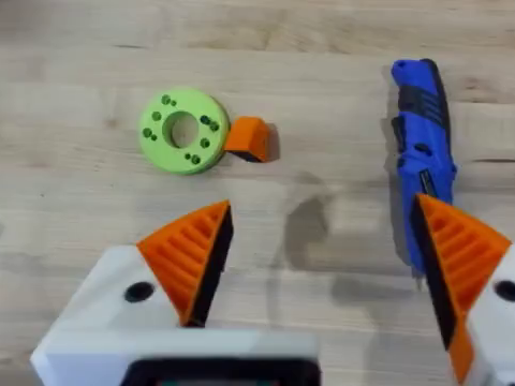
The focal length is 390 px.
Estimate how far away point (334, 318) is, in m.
0.399
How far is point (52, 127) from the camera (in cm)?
42.5
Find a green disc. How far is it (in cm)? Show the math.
Position in the image: (187, 160)
Edge pixels: (172, 172), (193, 89)
Size in pixels = sqrt((193 - 172)^2 + (172 - 89)^2) = 86 px
Physical size ≈ 8.7 cm
Distance = focal length * physical size / size in pixels = 390 * 8.7 / 86 = 39.5 cm
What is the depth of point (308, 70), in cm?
41.3
